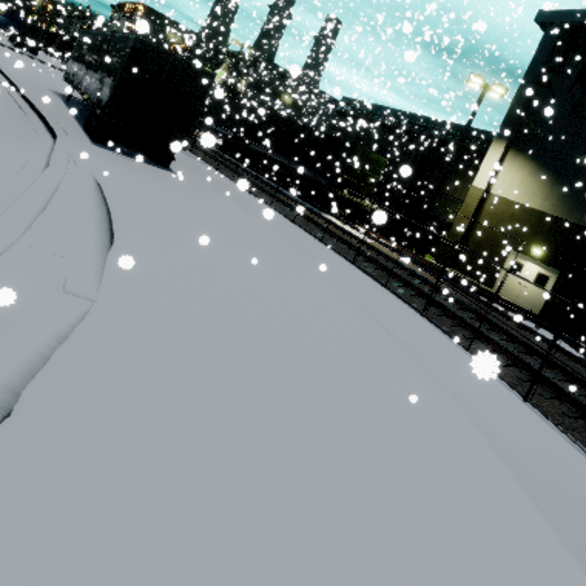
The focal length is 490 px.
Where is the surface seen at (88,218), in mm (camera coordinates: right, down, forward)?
(-3221, -1255, 8300)

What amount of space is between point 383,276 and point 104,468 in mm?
12589

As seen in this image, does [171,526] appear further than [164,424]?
No

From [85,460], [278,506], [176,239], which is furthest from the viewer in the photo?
[176,239]

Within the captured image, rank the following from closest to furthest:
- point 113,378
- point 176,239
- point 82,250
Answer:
1. point 113,378
2. point 82,250
3. point 176,239

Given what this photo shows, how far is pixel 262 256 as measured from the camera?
10979 millimetres

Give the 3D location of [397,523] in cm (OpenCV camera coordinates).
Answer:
(86, 182, 415)

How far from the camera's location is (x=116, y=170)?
1349 cm

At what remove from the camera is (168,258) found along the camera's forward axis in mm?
8186

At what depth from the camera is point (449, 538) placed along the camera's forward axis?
4.21 m

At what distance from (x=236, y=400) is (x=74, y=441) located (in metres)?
1.57

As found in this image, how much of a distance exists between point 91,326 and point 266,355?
1.96m

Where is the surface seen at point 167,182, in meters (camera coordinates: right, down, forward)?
(-3.67, -3.36, 15.00)

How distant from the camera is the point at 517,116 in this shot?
2580cm

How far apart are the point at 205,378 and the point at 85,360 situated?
1.08 meters

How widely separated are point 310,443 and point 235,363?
4.45ft

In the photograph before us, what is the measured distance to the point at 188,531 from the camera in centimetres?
331

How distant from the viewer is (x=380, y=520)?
409 centimetres

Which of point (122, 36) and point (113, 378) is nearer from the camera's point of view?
point (113, 378)

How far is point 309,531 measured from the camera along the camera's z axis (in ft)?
12.1

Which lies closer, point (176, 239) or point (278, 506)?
point (278, 506)

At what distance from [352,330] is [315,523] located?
4.92 m

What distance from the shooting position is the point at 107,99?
53.2 feet
